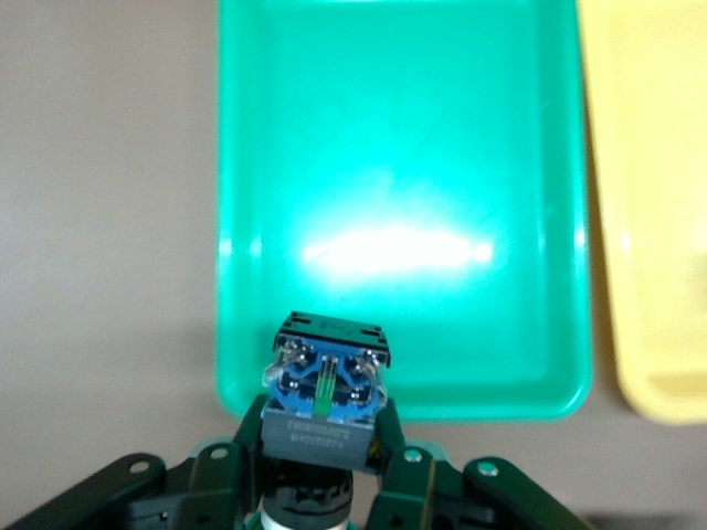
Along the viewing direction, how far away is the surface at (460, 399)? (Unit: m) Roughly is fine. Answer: That's 0.29 m.
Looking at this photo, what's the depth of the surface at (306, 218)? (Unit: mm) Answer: 314 mm from the camera.
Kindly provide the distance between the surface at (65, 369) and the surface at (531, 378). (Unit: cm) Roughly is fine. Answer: About 34 cm.
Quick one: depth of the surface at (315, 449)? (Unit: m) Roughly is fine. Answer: The depth is 0.13 m.
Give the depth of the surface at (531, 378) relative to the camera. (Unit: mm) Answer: Somewhere near 305 mm.
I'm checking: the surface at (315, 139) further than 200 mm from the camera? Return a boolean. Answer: True
